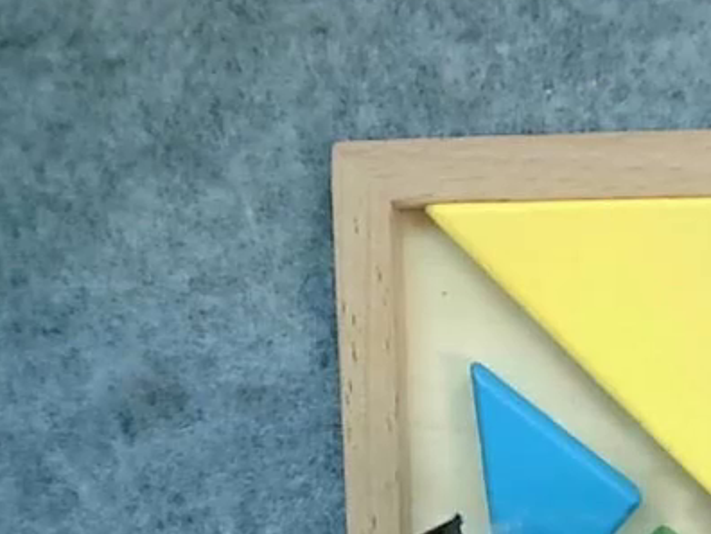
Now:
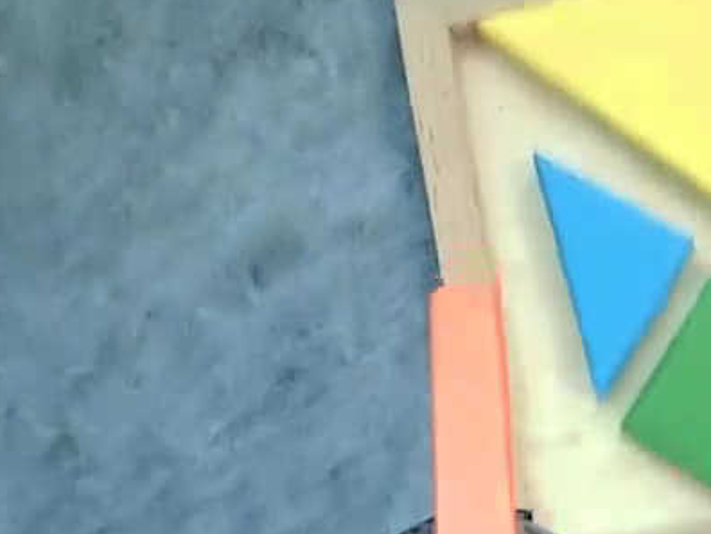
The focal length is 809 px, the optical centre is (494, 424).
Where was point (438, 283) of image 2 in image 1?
[341, 472]
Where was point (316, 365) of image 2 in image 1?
out of view
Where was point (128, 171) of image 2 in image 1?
out of view
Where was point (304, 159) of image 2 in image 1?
[202, 301]
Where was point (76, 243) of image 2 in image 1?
out of view
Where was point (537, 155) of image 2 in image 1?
[475, 361]
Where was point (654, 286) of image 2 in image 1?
out of view
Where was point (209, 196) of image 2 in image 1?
[79, 321]
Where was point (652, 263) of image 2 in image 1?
[590, 512]
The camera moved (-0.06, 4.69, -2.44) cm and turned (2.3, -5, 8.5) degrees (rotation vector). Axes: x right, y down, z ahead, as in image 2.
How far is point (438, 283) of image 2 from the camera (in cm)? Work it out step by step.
Same point in image 1: (341, 472)
Lens distortion: small
With the camera's turn undone = (341, 472) rotated by (-2.3, 5, -8.5) degrees = (423, 521)
Shift in y = 521 − 283 = 238 px
Pixels from centre = 521 − 424 = 97 px
Depth = (focal length × move down − pixels from centre × move ahead) / shift = (809 × 4.69 − 97 × (-2.44)) / 238 = (3794.21 − (-236.68)) / 238 = 4030.89 / 238 = 16.9 cm
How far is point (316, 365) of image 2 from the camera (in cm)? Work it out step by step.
Same point in image 1: out of view, so can't triangulate
Depth ≈ 17.7 cm
